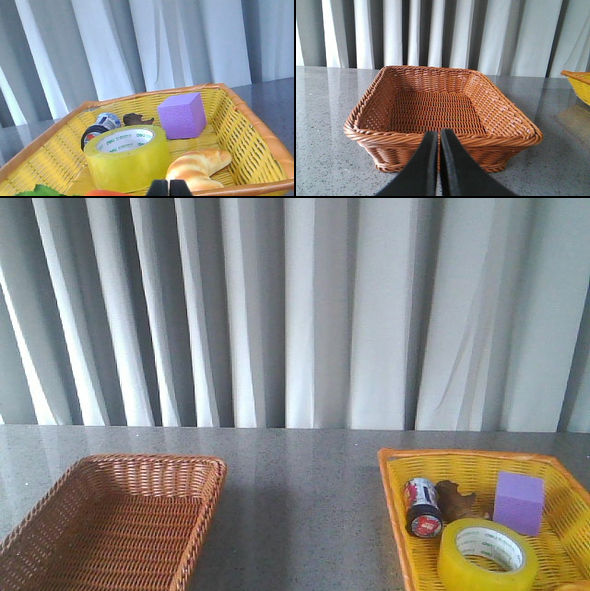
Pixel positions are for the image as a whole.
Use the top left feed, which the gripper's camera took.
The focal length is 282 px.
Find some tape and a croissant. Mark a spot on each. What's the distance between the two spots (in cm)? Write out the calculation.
Tape: pixel (127, 158), depth ≈ 33.5 cm
Croissant: pixel (198, 166), depth ≈ 30.6 cm
Offset across the image ≈ 8.2 cm
Depth offset = 33.5 - 30.6 = 2.9 cm
Straight-line distance = √(offset across the image² + depth offset²) = √(8.2² + 2.9²) = 8.7 cm
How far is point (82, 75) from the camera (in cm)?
78.8
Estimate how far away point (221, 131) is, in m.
0.441
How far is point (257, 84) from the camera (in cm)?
74.0
